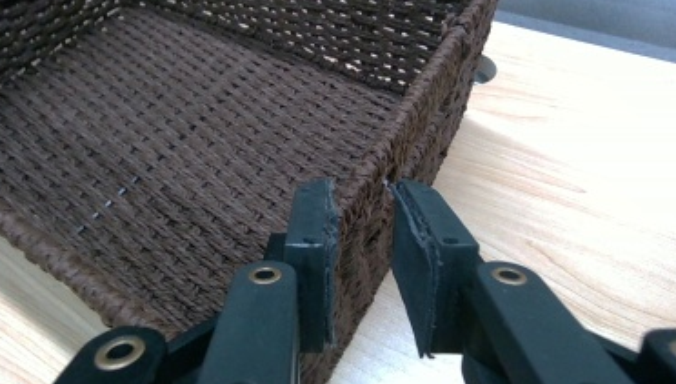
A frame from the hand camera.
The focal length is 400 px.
Q1. Which one is deeper in the image, the spot at (73, 48) or the spot at (108, 261)?
A1. The spot at (73, 48)

Q2. If I'm looking through this camera, how far away is the spot at (651, 24) in centimeters? No need to be exact.
A2. 141 centimetres

Q3. Can you tell how far the spot at (569, 252) is from the camera in centimeters? No need to be exact.
A3. 24 centimetres

Q4. how much further is the spot at (177, 80) than the spot at (600, 324) from the cam
[centimeters] No need to be exact.
A4. 11 centimetres

Q5. Need depth of the spot at (407, 204) from the camera. [centimeters] No need to be exact.
A5. 10 centimetres

Q6. Any idea how far the spot at (73, 48) is from the spot at (651, 24) in centimeters? No need to be exact.
A6. 178 centimetres

Q7. dist the spot at (177, 80) to the spot at (108, 261) in centimeters? No need to be exact.
A7. 17 centimetres

Q8. What is the distance between the spot at (569, 252) and the spot at (600, 324), measured point to point in centimeters? No need to be exact.
A8. 4 centimetres

